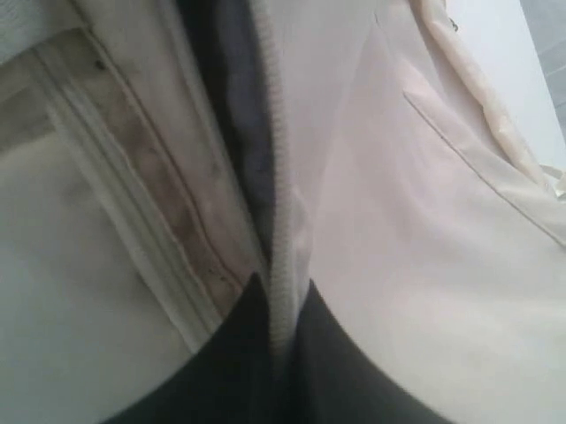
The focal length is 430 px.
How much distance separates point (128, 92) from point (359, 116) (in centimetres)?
13.9

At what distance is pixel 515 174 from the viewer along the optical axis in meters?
0.274

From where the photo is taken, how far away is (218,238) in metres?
0.128

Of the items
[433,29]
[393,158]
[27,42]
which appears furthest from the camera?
[433,29]

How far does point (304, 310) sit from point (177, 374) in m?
0.033

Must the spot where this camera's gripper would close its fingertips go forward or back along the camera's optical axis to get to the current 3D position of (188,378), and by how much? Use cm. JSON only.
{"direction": "back", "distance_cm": 5.1}

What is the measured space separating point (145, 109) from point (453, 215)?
19.0 centimetres

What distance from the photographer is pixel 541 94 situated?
1.697 feet

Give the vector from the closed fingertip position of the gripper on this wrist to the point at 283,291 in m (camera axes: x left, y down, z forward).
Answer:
(-0.001, -0.010, -0.020)

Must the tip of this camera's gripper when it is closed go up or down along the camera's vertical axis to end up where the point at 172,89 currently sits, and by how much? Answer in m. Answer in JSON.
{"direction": "up", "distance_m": 0.061}

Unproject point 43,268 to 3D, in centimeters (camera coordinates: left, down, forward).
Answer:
(6.5, 2.0, 11.9)

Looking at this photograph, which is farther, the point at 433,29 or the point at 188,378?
the point at 433,29

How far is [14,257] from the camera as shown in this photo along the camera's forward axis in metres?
0.117

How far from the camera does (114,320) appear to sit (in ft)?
0.392

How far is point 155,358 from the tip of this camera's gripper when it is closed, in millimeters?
38

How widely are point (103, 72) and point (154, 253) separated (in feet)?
0.168

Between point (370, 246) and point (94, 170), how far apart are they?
13.4cm

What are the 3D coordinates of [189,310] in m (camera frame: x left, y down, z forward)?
(0.026, 0.033, 0.124)

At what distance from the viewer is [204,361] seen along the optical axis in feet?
0.246

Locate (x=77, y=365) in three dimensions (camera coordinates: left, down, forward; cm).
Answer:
(5.4, 4.5, 11.5)

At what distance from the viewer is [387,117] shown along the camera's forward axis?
0.248 m

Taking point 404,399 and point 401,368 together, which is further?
point 401,368

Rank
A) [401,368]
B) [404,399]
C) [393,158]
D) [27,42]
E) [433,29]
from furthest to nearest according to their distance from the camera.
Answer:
1. [433,29]
2. [393,158]
3. [401,368]
4. [27,42]
5. [404,399]

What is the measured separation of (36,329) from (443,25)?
30.7 cm

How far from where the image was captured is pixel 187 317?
124mm

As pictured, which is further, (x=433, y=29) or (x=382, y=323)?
(x=433, y=29)

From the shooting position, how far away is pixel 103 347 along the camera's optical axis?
11.9 centimetres
